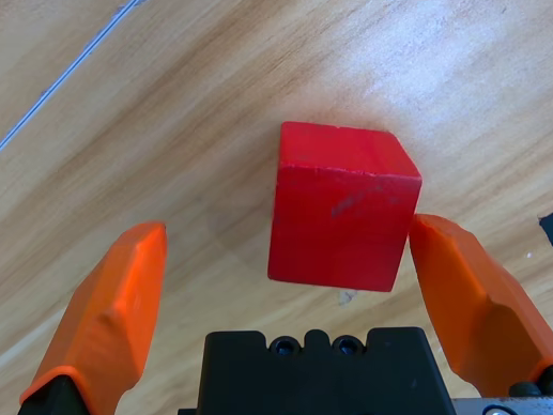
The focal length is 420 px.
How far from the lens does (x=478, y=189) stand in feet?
0.526

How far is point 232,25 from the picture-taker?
0.136 m

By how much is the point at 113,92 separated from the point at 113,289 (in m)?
0.079

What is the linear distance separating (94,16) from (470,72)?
0.125 metres

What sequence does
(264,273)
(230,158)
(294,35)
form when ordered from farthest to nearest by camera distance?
1. (264,273)
2. (230,158)
3. (294,35)

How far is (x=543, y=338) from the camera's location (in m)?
0.084

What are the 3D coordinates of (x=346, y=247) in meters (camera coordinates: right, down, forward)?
(0.020, 0.012, 0.125)

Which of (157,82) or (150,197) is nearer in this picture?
(157,82)

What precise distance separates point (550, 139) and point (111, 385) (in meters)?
0.159

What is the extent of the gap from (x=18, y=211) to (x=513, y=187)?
19.6cm

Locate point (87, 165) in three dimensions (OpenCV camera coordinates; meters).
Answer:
(-0.073, -0.016, 0.160)

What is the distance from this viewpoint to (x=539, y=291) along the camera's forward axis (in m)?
0.181

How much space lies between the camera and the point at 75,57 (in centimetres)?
14.1

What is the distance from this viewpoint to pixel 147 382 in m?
0.215

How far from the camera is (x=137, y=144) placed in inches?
6.12

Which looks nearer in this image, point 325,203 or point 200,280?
point 325,203

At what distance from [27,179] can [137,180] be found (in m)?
0.045

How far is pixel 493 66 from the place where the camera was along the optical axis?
140 millimetres

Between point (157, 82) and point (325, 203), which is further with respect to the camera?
point (157, 82)

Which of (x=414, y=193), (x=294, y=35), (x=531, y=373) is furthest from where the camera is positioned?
(x=294, y=35)

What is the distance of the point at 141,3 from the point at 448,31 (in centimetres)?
9.9

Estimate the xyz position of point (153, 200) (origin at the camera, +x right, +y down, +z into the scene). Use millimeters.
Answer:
(-49, -3, 166)

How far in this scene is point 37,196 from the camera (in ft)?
0.547
